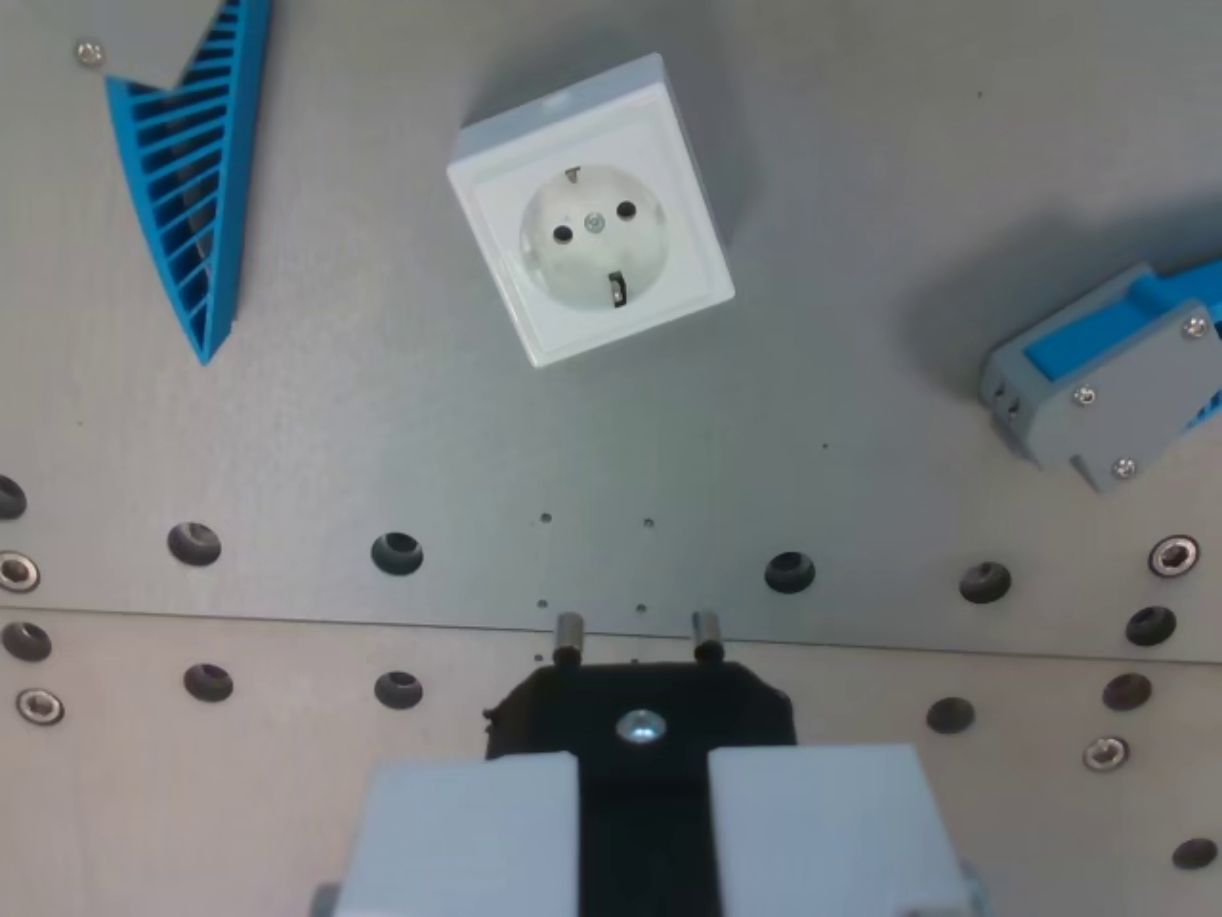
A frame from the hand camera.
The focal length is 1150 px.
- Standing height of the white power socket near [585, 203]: 0.05 metres
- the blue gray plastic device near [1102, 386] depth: 0.34 metres
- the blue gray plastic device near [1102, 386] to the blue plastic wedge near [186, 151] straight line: 0.27 metres
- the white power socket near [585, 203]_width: 0.06 metres
